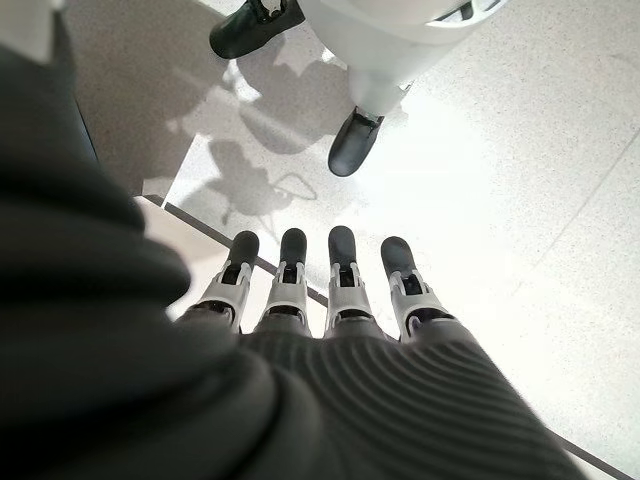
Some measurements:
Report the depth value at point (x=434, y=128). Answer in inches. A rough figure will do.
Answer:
21
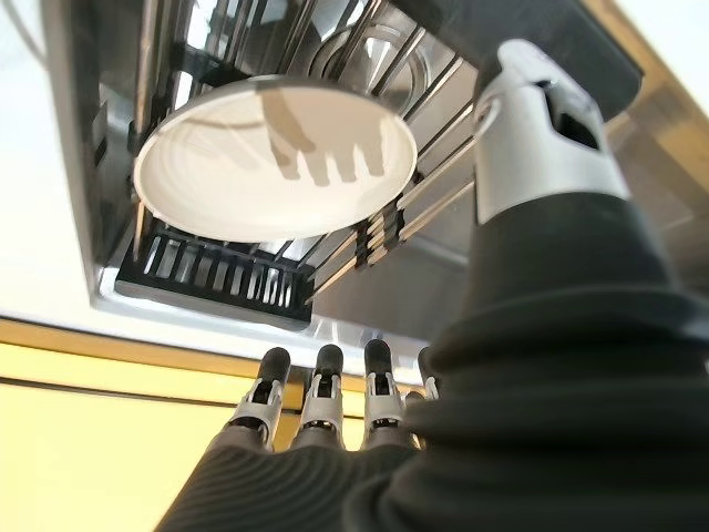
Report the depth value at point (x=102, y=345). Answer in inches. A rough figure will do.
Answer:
17
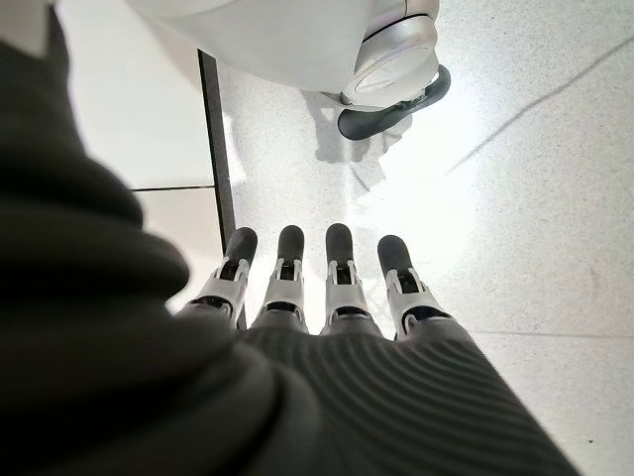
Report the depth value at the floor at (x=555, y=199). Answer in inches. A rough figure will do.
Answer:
18
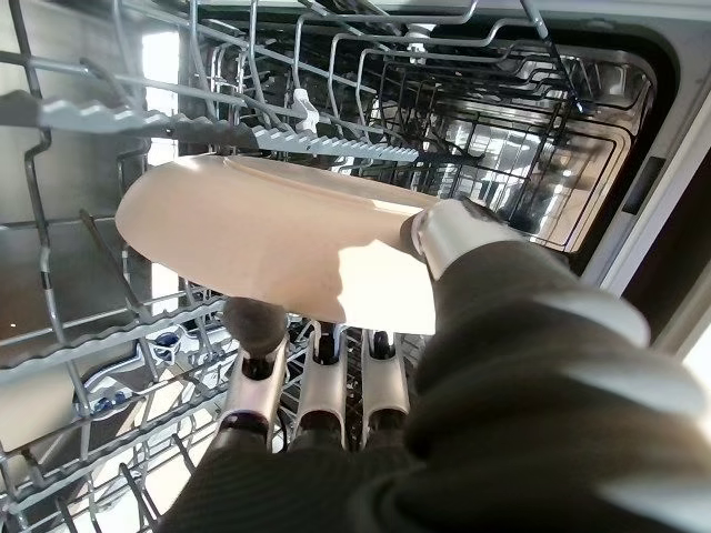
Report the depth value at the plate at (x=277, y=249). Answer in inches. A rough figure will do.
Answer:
4
